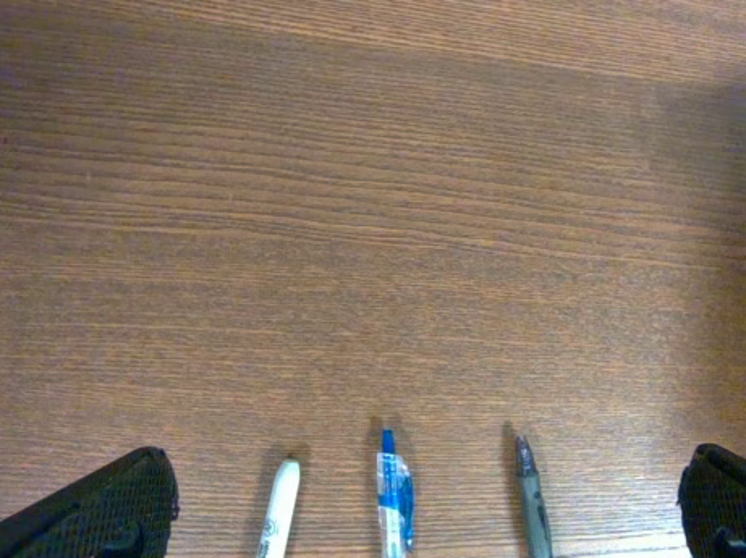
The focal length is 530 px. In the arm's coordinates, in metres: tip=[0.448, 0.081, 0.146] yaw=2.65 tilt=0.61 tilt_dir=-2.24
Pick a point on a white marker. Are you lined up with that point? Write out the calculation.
White marker: at (285, 481)
Going straight down, the gripper lands at: (392, 407)
Offset right in the image ~ -0.047 m
Offset up in the image ~ -0.032 m
Image right, in the arm's axes = (cos(yaw), sin(yaw)) = (cos(2.65), sin(2.65)) = (-0.882, 0.472)
Image up, in the arm's axes = (-sin(yaw), cos(yaw)) = (-0.472, -0.882)
Move = offset right * image right + offset up * image up = -0.047 * (-0.882, 0.472) + (-0.032) * (-0.472, -0.882) = (0.057, 0.006) m
Target = tip + move = (0.448, 0.081) + (0.057, 0.006) = (0.505, 0.087) m
Length of the move = sqrt(0.057**2 + 0.006**2) = 0.057 m
Lined up (within 0.02 m)? 0.057 >= 0.02, so no
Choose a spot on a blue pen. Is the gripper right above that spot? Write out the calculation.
Blue pen: at (394, 474)
Going straight down, the gripper lands at: (392, 407)
Offset right in the image ~ 0.001 m
Offset up in the image ~ -0.029 m
Image right, in the arm's axes = (cos(yaw), sin(yaw)) = (cos(2.65), sin(2.65)) = (-0.882, 0.472)
Image up, in the arm's axes = (-sin(yaw), cos(yaw)) = (-0.472, -0.882)
Move = offset right * image right + offset up * image up = 0.001 * (-0.882, 0.472) + (-0.029) * (-0.472, -0.882) = (0.013, 0.026) m
Target = tip + move = (0.448, 0.081) + (0.013, 0.026) = (0.461, 0.107) m
Length of the move = sqrt(0.013**2 + 0.026**2) = 0.029 m
Lined up (within 0.02 m)? 0.029 >= 0.02, so no
